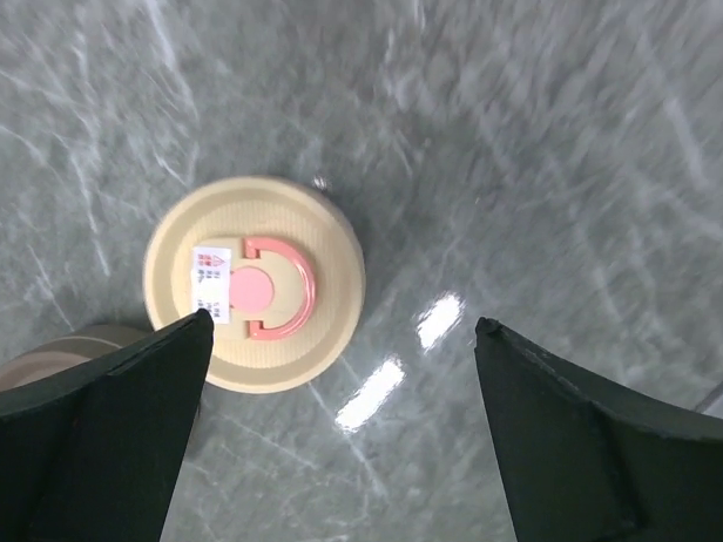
Of the two, the lidded lunch box located at <254, 286> and the point at <527, 265>, the farther is the point at <527, 265>.
The point at <258, 357> appears at a camera distance of 24.6 cm.
From the viewpoint of this photo, the point at <544, 249> is 29.5 cm away.
Comparing the point at <34, 87> with the point at <177, 451>, the nearer to the camera is the point at <177, 451>.
From the viewpoint of this photo, the point at <256, 506> is 33.3 cm away.
Looking through the camera, the point at <24, 189> is about 30.1 cm away.
distance from the point at <24, 189> to the lidded lunch box located at <254, 286> is roughly 19.1 cm
